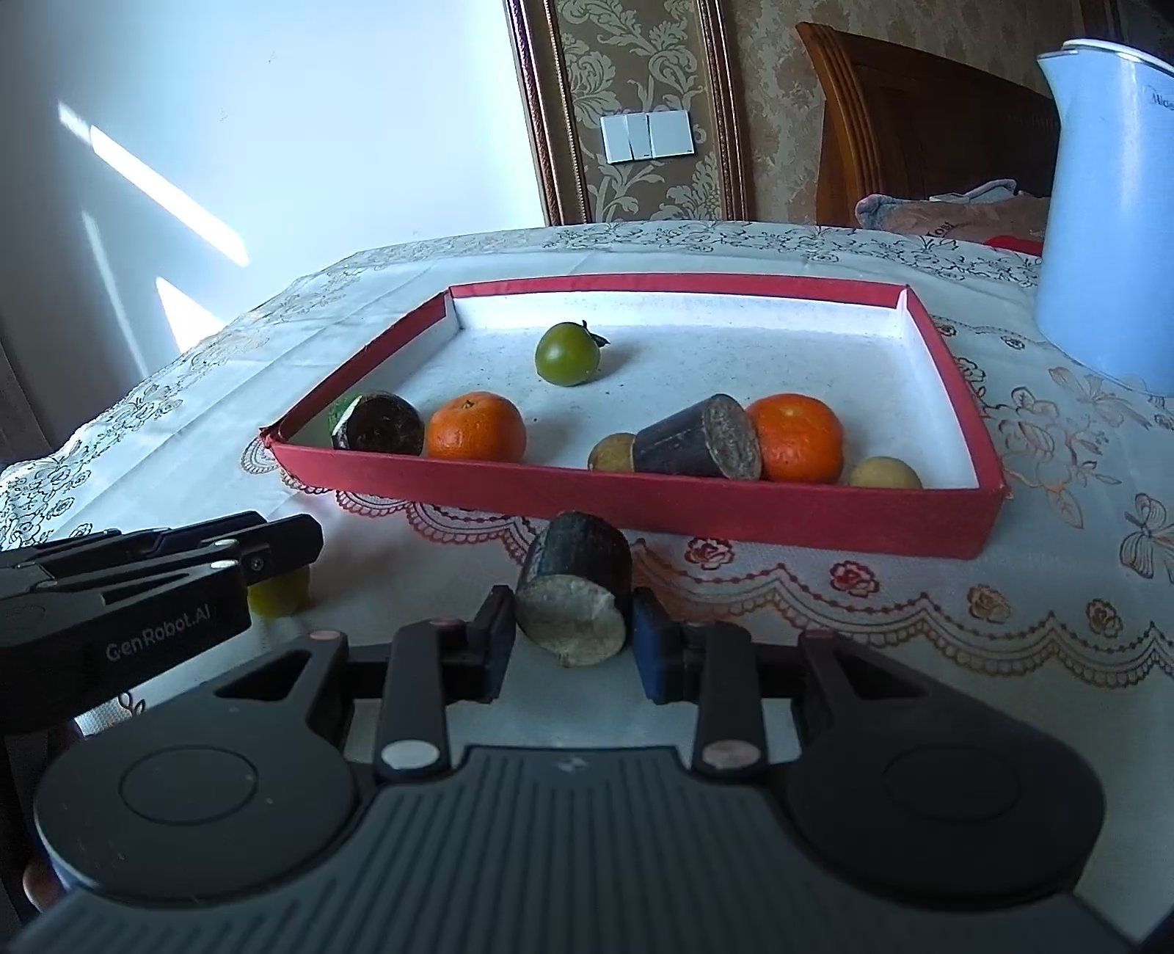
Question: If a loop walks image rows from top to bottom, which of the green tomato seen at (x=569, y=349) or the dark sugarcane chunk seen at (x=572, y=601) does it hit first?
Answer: the green tomato

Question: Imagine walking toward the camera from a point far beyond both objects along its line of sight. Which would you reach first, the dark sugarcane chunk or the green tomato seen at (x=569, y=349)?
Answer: the green tomato

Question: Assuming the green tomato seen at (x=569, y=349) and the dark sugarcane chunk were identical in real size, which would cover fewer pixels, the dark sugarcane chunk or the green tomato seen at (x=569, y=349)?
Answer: the green tomato

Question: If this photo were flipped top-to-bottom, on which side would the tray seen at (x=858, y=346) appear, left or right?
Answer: right

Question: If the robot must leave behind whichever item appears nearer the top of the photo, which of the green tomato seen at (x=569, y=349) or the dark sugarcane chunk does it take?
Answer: the dark sugarcane chunk

